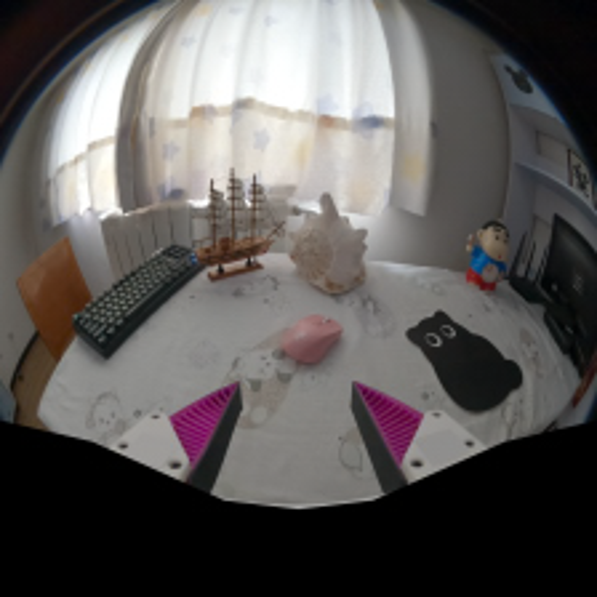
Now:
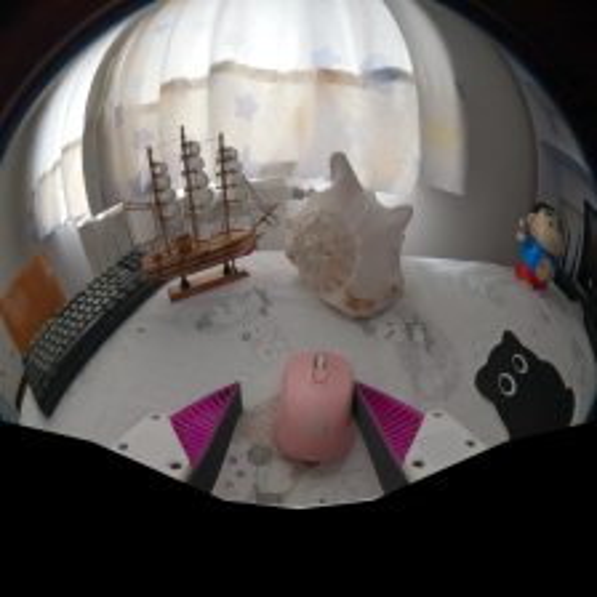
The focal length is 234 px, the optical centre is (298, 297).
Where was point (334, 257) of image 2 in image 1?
[319, 257]
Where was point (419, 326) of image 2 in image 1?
[371, 301]
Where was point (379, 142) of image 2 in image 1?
[359, 176]
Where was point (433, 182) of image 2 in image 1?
[402, 205]
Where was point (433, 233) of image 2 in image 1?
[400, 245]
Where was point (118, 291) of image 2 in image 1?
[171, 271]
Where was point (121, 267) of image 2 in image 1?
[167, 255]
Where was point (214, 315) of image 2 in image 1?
[244, 289]
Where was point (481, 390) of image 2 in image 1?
[410, 338]
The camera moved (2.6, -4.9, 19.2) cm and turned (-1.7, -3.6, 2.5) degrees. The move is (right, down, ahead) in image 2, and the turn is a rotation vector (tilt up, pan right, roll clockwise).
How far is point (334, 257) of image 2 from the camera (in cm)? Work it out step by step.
Match in image 1: (319, 257)
Lens distortion: small
Corrected for the turn = (319, 257) rotated by (1.7, 3.6, -2.5) degrees = (332, 248)
Parallax in y = 248 − 257 = -9 px, too small to triangulate
Depth ≈ 28.7 cm
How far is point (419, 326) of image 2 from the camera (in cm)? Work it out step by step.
Match in image 1: (371, 301)
Lens distortion: too large to triangulate
Depth ≈ 27.2 cm
